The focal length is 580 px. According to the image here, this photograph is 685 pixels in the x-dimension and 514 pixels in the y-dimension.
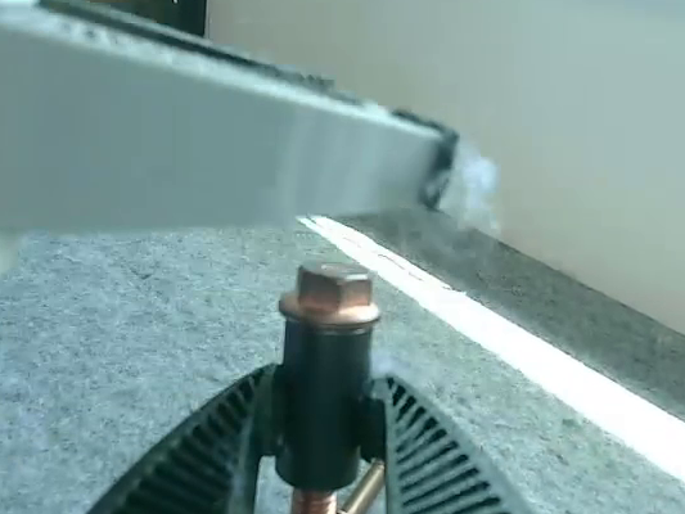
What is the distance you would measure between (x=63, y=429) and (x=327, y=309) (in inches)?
8.38

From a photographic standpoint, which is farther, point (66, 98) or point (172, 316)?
point (172, 316)

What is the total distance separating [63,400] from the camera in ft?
0.927

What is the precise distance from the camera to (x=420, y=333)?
1.255ft

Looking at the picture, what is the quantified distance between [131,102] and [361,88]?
555mm

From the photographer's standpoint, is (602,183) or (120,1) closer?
(602,183)

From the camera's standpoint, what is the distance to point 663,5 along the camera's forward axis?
399 mm

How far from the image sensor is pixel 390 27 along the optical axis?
556mm

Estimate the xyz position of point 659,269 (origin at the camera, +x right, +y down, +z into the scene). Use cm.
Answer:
(24.5, 0.9, 44.5)

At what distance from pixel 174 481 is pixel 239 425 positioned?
0.016m

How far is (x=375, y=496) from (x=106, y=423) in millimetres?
131

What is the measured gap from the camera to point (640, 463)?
0.313m

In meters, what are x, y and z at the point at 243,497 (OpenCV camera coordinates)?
(-0.015, 0.036, 0.087)

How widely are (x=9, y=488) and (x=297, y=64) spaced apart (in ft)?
1.718

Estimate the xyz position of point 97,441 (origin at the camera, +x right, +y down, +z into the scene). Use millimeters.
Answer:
(-112, 84, 265)

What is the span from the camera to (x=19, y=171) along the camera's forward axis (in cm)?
6.3

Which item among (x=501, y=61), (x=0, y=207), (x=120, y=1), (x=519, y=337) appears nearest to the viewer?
(x=0, y=207)

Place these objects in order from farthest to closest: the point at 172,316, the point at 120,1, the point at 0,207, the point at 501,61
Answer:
the point at 120,1
the point at 501,61
the point at 172,316
the point at 0,207

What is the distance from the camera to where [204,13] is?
73.1cm

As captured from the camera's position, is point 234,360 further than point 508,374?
No

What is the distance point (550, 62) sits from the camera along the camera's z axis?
0.462 metres

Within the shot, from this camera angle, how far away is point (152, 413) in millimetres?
285
